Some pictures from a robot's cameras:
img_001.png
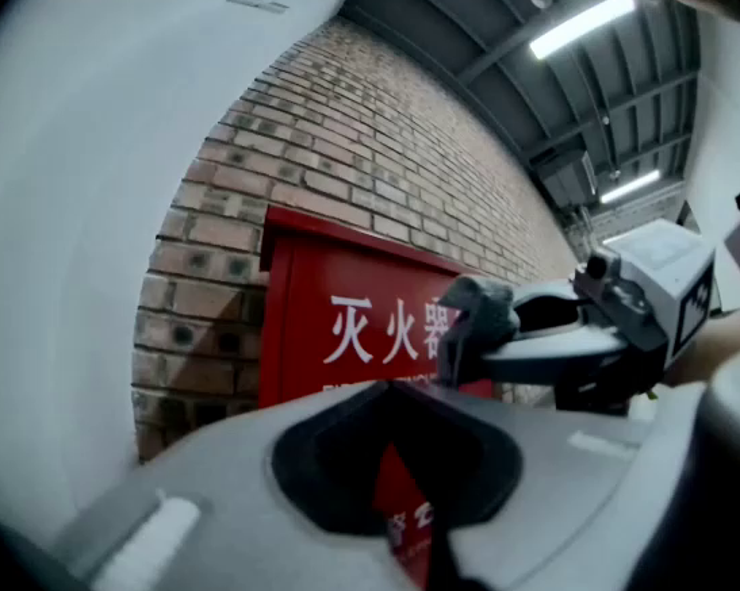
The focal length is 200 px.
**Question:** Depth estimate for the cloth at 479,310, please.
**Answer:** 9.3cm

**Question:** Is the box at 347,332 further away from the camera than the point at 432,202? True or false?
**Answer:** False

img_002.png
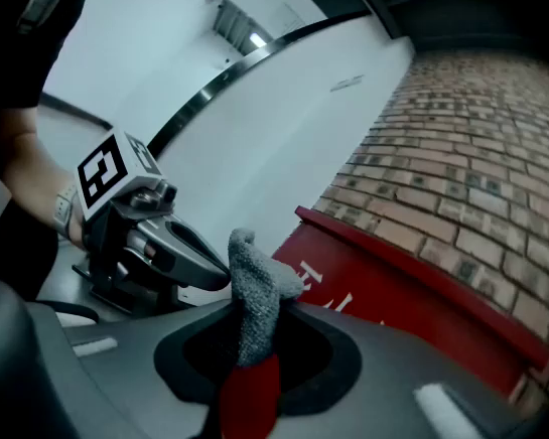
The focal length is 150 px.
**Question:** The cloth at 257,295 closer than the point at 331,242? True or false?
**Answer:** True

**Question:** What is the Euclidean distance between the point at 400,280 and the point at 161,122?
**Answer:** 67.0cm

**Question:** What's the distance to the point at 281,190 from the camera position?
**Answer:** 55.8cm

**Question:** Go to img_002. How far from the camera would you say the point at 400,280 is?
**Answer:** 12.2cm

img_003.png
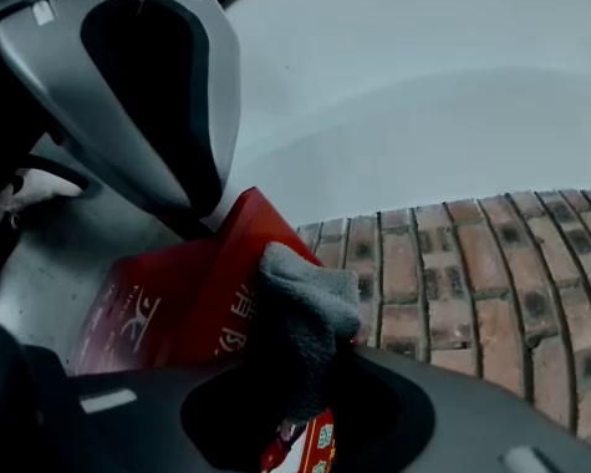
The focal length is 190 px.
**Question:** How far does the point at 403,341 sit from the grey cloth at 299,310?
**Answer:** 17.5cm

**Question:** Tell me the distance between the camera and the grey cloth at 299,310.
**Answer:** 9.2cm

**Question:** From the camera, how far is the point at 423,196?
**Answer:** 28.0cm

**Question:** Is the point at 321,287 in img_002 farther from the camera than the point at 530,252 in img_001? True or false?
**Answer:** False

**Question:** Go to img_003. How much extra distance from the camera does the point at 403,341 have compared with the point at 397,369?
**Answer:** 12.6cm

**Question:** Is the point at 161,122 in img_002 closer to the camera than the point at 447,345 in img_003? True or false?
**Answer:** False

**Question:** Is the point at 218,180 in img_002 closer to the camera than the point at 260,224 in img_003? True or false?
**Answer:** False

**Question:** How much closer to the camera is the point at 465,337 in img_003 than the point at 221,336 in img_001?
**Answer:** 14.5cm

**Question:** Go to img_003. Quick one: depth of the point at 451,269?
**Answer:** 20.0cm

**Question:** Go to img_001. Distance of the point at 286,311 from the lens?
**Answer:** 16.4cm

